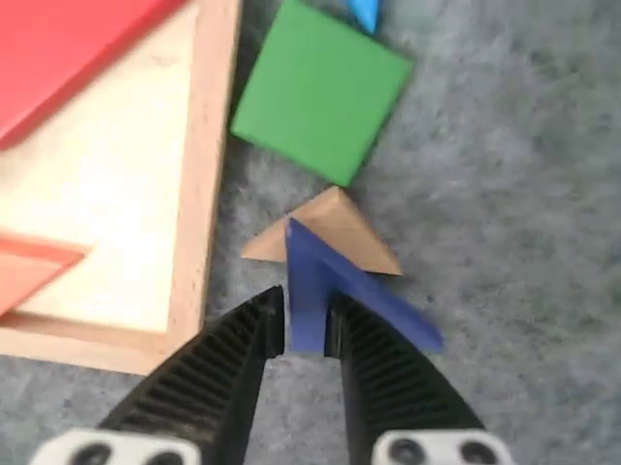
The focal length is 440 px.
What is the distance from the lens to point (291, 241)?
10.9cm

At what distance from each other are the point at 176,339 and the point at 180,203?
43 millimetres

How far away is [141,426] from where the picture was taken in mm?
78

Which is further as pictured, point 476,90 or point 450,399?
point 476,90

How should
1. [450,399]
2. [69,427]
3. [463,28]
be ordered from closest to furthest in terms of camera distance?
[450,399] → [463,28] → [69,427]

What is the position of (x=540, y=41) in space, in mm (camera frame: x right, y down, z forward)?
(59, -47, 112)

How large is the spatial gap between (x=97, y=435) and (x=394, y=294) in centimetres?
8.8

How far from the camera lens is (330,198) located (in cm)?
11.8

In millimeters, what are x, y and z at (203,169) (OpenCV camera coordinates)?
(-27, -15, 114)

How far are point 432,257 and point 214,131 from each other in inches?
2.87

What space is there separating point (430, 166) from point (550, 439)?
0.112 metres

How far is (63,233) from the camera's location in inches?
5.06

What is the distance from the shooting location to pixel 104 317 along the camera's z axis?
13.9cm

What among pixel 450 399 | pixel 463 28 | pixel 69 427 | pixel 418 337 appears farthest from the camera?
pixel 69 427

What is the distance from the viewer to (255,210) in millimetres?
128

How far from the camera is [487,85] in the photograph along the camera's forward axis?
116 millimetres

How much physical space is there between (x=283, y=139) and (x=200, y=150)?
2.1cm

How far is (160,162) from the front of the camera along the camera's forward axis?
0.392 ft

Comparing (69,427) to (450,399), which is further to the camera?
(69,427)

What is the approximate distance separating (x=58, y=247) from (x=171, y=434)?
78 millimetres

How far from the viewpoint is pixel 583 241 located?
0.131 meters

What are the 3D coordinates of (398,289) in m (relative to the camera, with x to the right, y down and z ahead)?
(0.029, 0.019, 0.137)

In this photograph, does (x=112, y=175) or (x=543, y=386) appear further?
(x=543, y=386)
